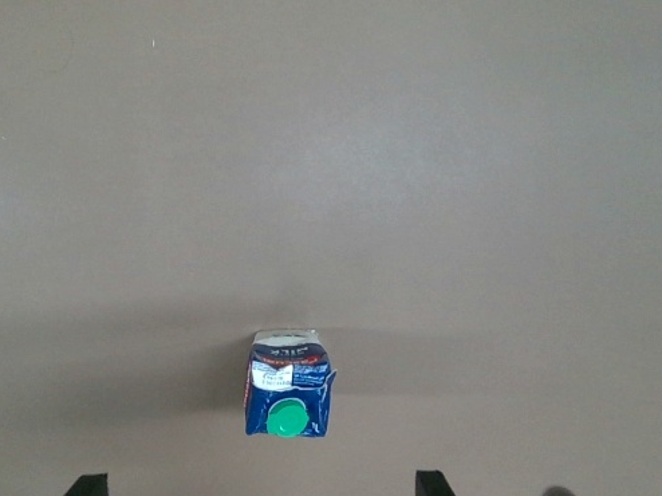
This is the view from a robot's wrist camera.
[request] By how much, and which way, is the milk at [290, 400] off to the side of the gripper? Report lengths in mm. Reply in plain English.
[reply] 8 mm to the right, approximately.
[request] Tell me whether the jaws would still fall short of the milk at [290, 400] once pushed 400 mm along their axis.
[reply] no
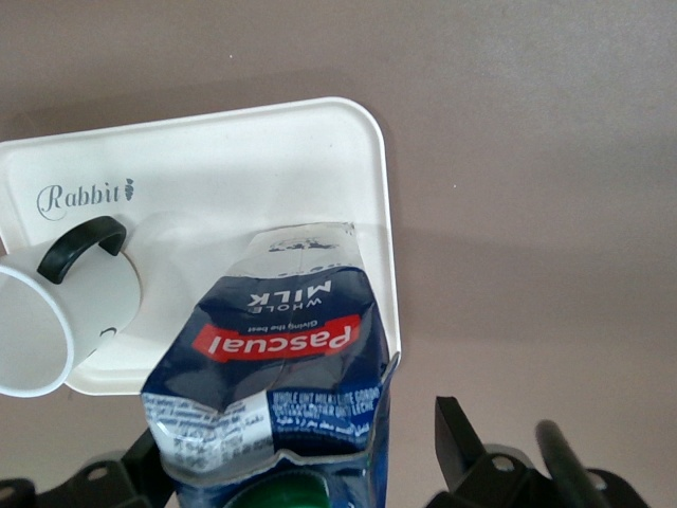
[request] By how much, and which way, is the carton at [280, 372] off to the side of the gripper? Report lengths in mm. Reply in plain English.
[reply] 6 mm to the left, approximately.
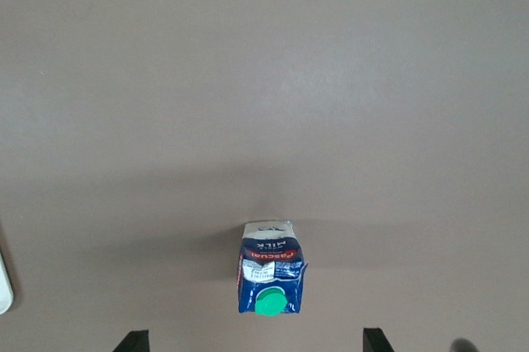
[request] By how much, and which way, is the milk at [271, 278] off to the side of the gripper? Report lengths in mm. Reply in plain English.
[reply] 4 mm to the right, approximately.
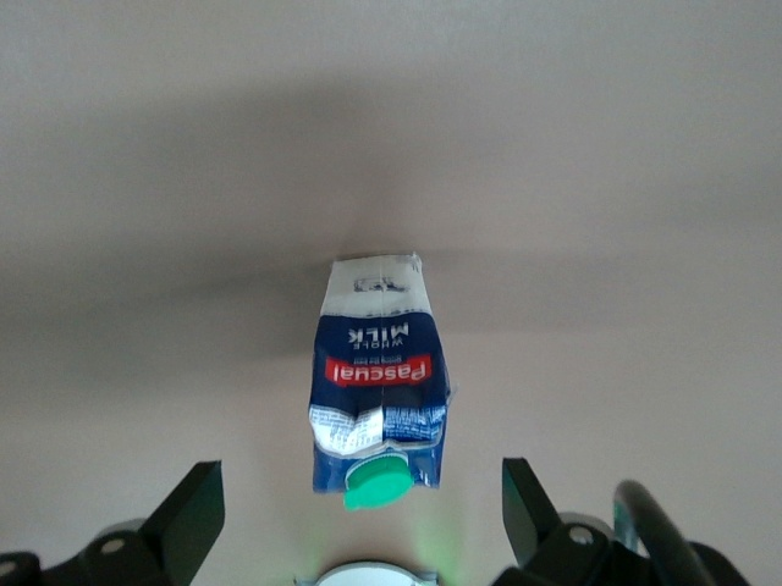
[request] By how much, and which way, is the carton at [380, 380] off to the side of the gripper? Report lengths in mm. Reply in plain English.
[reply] 5 mm to the right, approximately.
